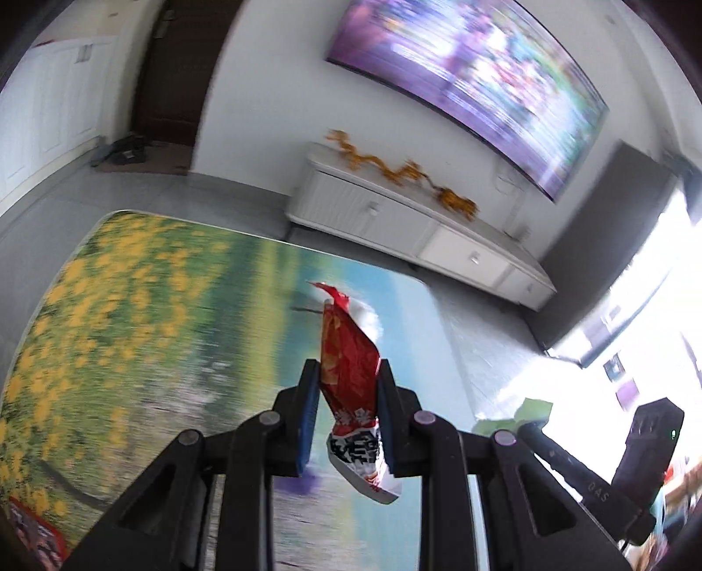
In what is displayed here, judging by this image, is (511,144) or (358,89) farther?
(511,144)

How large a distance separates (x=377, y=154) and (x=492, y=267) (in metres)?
0.879

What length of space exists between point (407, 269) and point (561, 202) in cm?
128.4

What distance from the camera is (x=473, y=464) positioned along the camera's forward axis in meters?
0.066

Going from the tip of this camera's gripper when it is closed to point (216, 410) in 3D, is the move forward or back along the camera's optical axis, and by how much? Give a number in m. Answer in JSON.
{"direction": "forward", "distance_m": 0.075}

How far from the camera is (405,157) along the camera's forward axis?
1.203 m

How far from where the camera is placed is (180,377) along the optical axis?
20.9 cm

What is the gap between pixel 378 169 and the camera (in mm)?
1189

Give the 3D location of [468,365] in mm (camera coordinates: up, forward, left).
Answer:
(-323, 1133, -561)

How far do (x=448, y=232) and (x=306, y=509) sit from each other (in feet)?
4.115

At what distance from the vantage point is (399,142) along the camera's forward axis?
1.144m

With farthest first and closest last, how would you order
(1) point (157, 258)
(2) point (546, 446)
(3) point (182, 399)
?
(1) point (157, 258), (3) point (182, 399), (2) point (546, 446)

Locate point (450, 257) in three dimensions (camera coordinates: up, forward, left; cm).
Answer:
(19.9, 132.0, -53.7)

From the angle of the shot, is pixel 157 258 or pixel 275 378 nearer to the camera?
pixel 275 378

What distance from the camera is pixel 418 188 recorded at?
125.5 cm

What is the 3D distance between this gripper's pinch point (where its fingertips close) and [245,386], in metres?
0.151

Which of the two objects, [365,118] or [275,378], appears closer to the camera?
[275,378]

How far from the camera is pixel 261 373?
0.822ft

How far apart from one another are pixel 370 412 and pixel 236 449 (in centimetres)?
6.0

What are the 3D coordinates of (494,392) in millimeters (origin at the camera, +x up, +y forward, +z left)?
(-456, 1076, -694)

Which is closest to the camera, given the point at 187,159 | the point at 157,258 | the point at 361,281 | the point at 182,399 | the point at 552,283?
the point at 182,399

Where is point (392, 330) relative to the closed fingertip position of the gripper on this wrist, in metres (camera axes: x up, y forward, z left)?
(-0.013, 0.239, -0.063)

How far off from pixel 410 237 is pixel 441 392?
0.998 m

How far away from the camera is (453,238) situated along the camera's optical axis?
1234 millimetres

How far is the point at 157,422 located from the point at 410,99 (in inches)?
54.32

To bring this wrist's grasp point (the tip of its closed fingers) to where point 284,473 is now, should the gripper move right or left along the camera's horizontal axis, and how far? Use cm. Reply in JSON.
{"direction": "left", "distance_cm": 1.9}

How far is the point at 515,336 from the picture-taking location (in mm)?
1536
